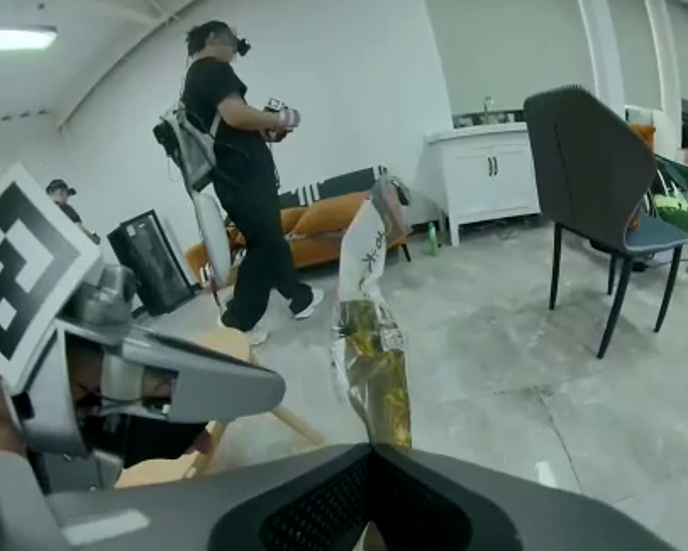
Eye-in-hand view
ok so point (516,183) and point (578,231), which one is further away from the camera in this shot -> Point (516,183)
How far apart are point (516,183) and point (290,231) in real space, point to point? [metres] -> 1.619 m
Using depth, how far is point (578,231) from point (478,356)? [metres] -> 0.533 m
Guess how far point (290,231) is from the lens. [metres] -> 1.888 m
Give me the depth of point (180,311). [metres] -> 2.454 m
Checking: how far is point (583,277) from my camera right now? [metres] -> 0.984 m
Point (365,399) or point (478,356): which one is nearer the camera? -> Point (365,399)
